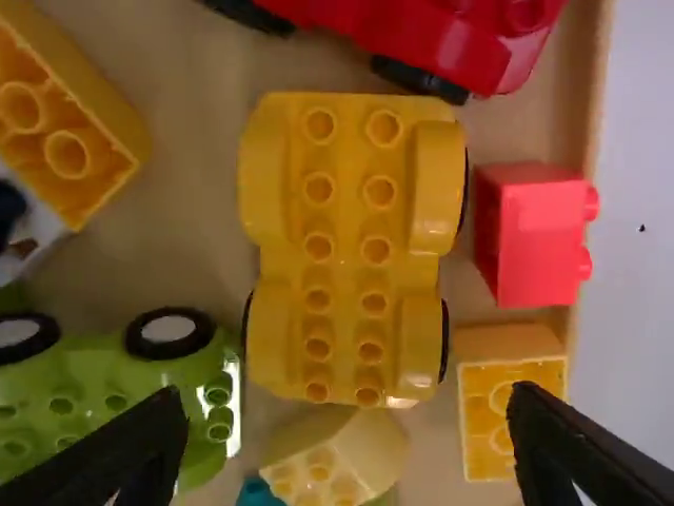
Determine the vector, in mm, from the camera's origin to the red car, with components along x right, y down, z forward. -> 25, -47, 87
